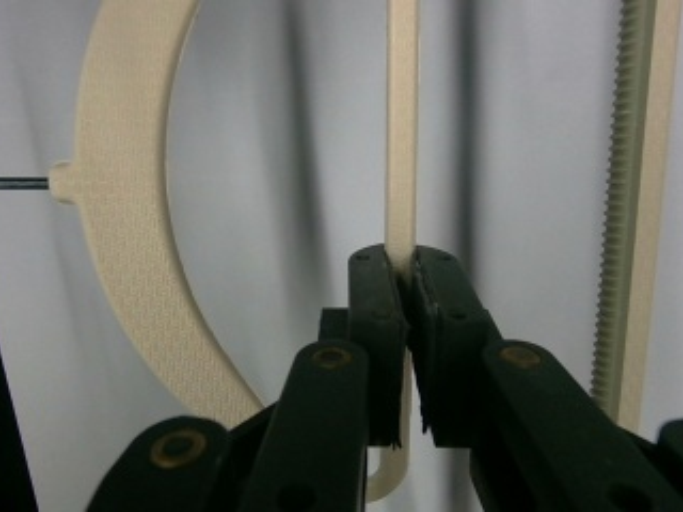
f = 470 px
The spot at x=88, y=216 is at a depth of 8.3 cm.
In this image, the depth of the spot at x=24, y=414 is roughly 18.8 cm.
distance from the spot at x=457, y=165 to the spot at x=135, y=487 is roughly 14.1 cm
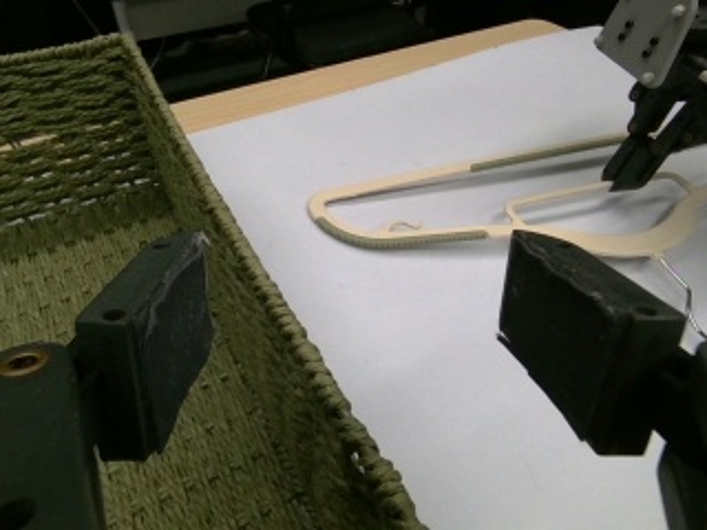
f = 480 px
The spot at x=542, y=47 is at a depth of 59.6 cm.
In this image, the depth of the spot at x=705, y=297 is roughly 32.7 cm.
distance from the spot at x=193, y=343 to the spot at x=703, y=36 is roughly 31.8 cm
